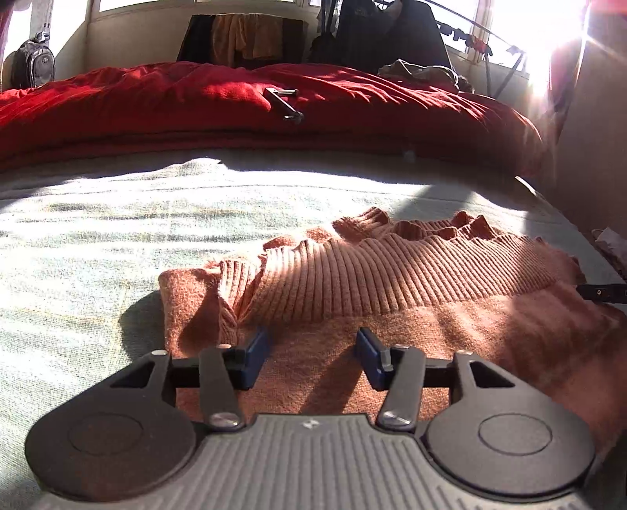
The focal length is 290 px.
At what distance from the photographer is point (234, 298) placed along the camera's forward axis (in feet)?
0.564

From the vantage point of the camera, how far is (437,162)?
537 mm

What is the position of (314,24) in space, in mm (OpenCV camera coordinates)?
(31, -1550, 1417)

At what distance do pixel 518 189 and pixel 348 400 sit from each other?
0.722 meters

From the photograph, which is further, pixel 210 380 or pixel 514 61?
pixel 514 61

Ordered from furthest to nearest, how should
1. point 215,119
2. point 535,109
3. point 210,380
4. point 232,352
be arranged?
point 535,109 > point 215,119 > point 232,352 > point 210,380

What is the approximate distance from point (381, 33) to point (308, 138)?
0.991 m

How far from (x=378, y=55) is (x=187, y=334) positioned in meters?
1.306

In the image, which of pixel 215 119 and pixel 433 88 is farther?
pixel 433 88

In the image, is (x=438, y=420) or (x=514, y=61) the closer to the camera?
(x=438, y=420)

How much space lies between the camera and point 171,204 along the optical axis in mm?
283

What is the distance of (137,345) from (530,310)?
0.949 ft

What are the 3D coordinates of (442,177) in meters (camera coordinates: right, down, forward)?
(0.233, -0.153, 0.462)

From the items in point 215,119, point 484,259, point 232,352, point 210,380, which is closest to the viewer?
point 210,380

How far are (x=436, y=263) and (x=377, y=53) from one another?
1202mm

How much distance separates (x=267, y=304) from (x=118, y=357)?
0.102 m

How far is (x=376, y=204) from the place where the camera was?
0.337 meters

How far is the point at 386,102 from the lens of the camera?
18.49 inches

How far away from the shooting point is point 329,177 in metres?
0.379

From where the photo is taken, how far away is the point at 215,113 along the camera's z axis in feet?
1.365

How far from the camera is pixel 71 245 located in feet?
0.699

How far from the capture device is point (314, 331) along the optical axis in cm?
15.6

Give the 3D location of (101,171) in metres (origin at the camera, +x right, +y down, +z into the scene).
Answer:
(-0.309, -0.138, 0.336)
